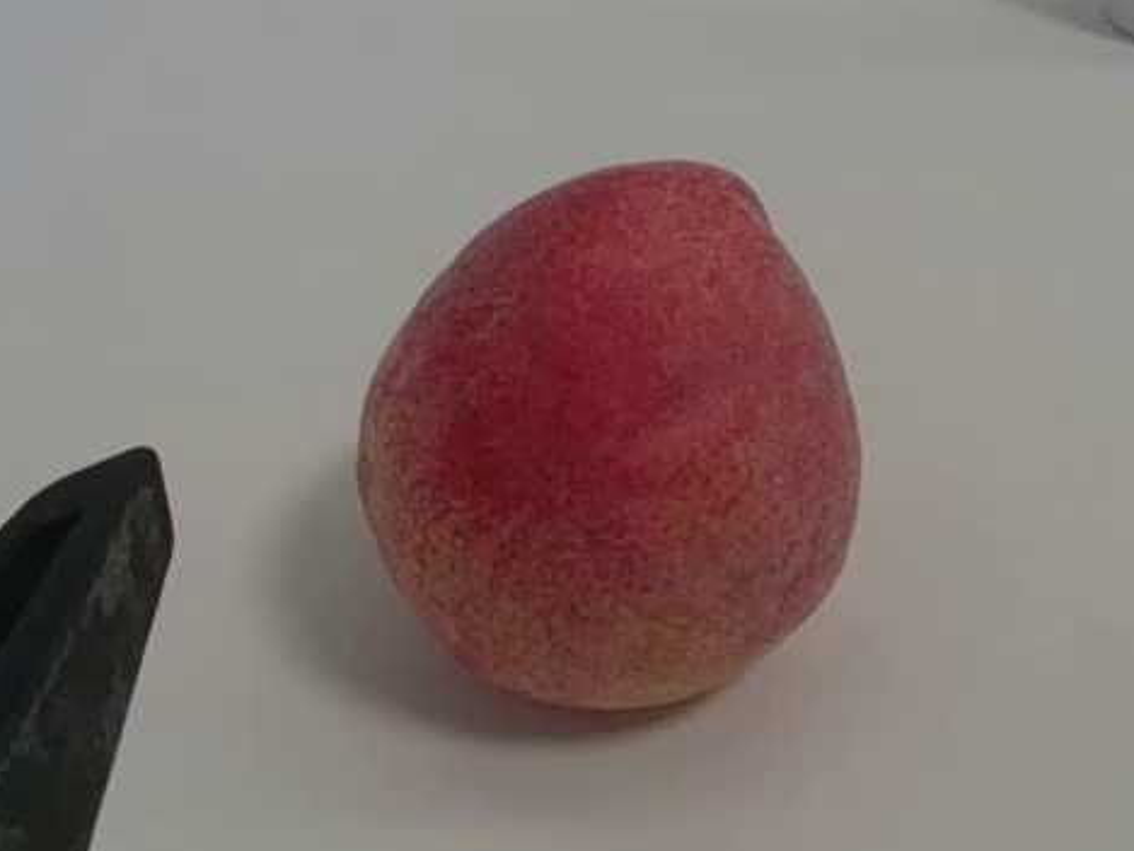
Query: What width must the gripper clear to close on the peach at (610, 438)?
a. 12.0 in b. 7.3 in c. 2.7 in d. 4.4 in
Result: c
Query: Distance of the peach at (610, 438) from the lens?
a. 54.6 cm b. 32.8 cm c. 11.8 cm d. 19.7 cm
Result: d
